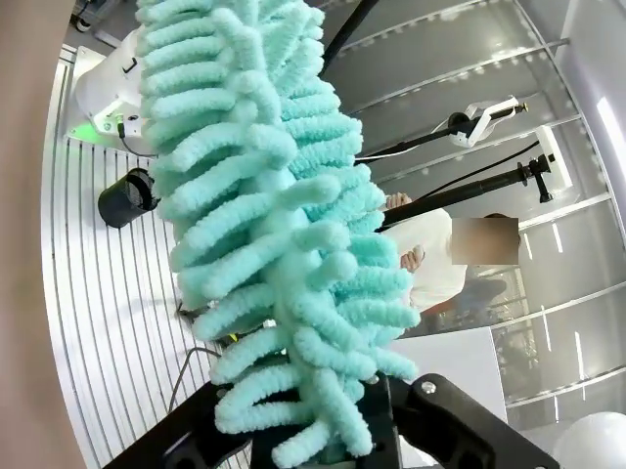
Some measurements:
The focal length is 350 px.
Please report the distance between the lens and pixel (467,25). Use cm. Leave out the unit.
217.6
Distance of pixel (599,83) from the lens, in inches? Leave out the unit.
64.0
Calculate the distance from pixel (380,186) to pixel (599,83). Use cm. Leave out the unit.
178.6
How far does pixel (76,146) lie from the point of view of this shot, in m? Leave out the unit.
0.548
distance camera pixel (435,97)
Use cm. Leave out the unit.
232.0
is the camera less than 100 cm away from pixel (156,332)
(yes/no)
yes
